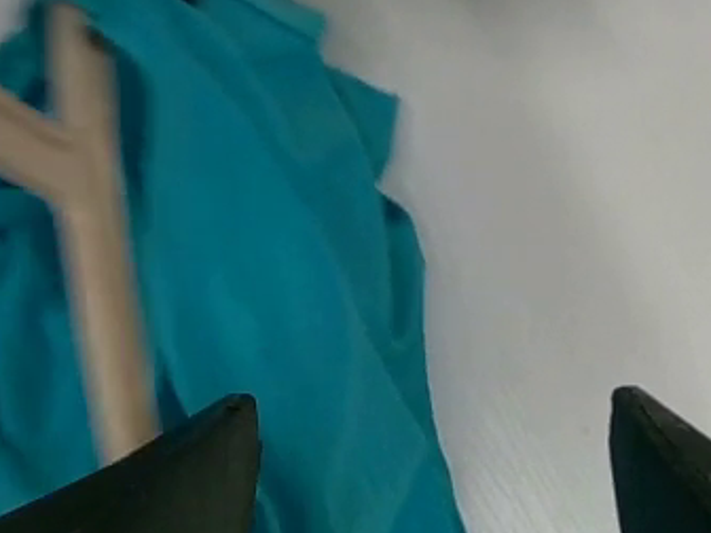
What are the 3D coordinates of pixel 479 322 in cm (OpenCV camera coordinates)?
(6.7, 3.0, 44.7)

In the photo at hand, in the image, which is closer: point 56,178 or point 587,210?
point 56,178

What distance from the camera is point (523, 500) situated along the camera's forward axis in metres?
0.418

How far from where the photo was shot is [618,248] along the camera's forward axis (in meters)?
0.471

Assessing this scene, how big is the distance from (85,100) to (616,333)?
331mm

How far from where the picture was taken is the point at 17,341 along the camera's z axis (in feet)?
1.292

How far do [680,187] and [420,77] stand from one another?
0.170m

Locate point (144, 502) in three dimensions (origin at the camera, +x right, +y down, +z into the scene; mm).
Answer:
(-24, 27, 99)

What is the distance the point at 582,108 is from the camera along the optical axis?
498 millimetres

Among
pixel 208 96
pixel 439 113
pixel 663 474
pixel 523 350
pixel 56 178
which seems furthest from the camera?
pixel 439 113

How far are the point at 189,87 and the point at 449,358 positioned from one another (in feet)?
0.771

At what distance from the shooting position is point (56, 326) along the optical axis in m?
0.395

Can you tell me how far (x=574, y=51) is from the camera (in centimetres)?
51.1

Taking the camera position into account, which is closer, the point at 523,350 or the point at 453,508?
the point at 453,508

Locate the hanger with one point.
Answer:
(102, 265)

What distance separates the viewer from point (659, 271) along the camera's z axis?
0.469m

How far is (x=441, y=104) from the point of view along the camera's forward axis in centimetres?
48.7

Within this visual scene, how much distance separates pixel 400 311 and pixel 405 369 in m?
0.029
